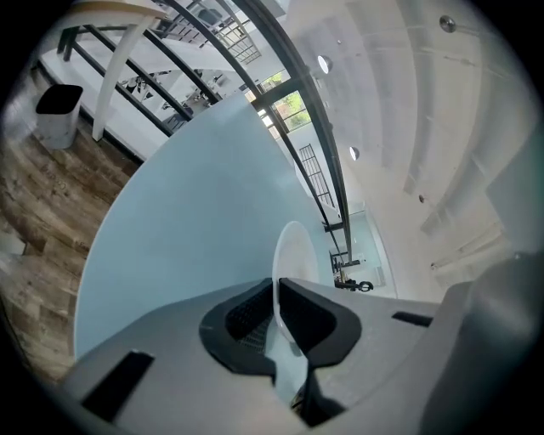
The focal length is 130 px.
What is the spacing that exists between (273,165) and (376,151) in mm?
5940

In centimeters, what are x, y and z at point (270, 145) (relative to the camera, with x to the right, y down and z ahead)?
(-0.8, -24.3, 41.7)

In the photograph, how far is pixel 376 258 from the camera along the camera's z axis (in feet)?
13.674

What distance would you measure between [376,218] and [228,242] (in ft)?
16.566

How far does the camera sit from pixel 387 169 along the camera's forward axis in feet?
12.926

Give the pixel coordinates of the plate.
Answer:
(292,251)

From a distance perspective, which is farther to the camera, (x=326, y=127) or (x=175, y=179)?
(x=326, y=127)

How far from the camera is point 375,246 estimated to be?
172.10 inches

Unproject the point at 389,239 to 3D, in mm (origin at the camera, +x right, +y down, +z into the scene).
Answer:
(3693, 765, 3217)

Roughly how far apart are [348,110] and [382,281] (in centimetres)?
696.7

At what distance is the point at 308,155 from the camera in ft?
21.890

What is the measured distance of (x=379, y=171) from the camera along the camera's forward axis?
163.42 inches

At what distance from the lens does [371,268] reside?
417.5 cm

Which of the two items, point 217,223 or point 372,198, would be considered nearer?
point 217,223

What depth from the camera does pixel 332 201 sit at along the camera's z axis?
499.8 centimetres

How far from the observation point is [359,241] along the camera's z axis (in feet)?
15.720

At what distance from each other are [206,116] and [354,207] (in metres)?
6.312

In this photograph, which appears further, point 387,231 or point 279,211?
point 387,231
